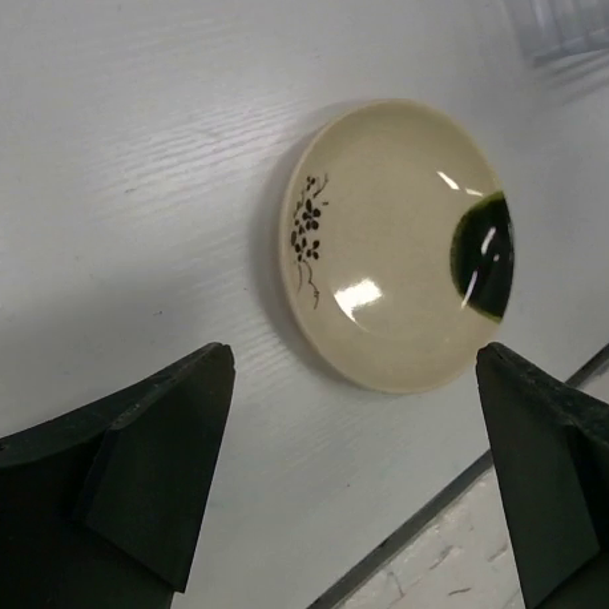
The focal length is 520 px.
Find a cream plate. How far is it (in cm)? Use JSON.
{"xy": [395, 233], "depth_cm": 28.0}
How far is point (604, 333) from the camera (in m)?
0.393
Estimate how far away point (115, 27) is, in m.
0.204
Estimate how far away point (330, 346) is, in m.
0.253
